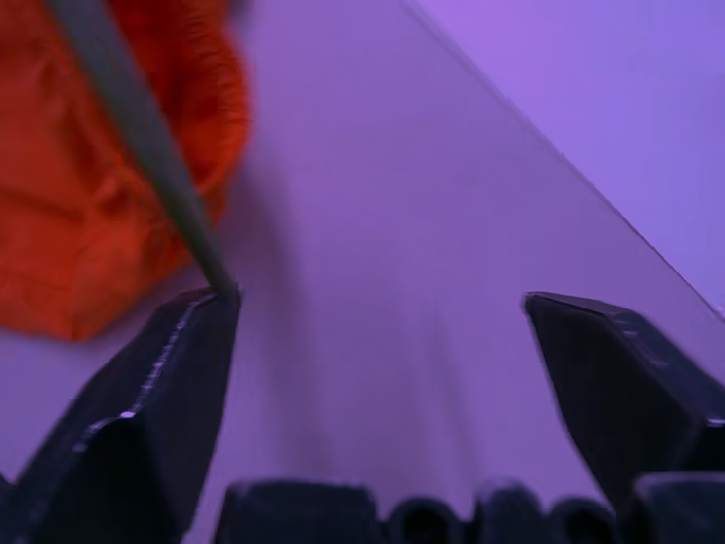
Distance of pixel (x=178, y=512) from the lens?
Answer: 0.064 m
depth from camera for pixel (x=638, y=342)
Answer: 0.067 m
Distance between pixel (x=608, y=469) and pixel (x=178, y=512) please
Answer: 0.067 m
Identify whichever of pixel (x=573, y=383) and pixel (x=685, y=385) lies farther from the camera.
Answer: Pixel (x=573, y=383)
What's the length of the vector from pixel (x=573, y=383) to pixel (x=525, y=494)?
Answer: 0.029 m
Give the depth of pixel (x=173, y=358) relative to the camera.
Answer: 0.064 m
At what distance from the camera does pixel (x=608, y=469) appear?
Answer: 0.072 m
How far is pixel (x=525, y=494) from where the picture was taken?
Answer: 0.061 m
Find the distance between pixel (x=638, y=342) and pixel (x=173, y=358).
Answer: 0.068 m
